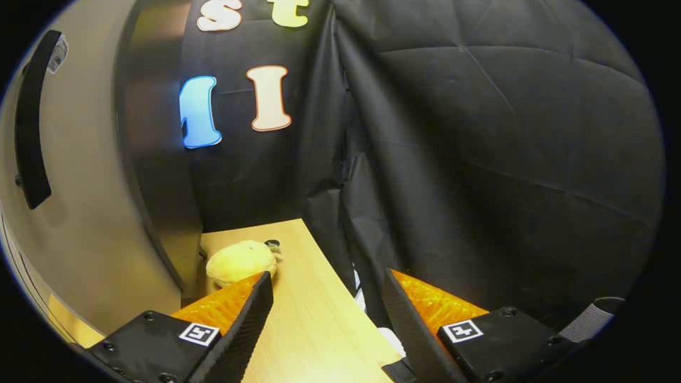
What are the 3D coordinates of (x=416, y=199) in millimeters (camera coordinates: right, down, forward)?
(238, 32, 672)

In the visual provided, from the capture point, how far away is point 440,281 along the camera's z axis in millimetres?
657

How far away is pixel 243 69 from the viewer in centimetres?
67.2

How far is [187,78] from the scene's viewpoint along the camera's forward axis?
553 millimetres

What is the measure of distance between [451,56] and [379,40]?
28.5 cm

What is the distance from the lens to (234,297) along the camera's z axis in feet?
0.34

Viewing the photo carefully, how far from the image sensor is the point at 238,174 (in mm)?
804

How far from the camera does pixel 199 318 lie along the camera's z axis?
7.5 centimetres

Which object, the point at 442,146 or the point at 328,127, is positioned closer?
the point at 442,146

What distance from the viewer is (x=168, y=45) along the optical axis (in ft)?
0.83

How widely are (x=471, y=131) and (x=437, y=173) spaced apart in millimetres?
182

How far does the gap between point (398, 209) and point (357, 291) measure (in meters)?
0.52

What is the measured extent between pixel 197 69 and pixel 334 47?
1.916 ft

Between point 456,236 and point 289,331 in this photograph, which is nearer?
point 289,331

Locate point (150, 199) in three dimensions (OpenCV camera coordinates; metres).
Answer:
(-0.296, 0.020, 0.259)

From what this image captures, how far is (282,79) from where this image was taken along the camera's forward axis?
0.78 metres

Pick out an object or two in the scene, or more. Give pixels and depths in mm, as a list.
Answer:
- wooden floor (311,340): 385 mm
- yellow plush toy (240,262): 468 mm

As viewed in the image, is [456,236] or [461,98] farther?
[456,236]
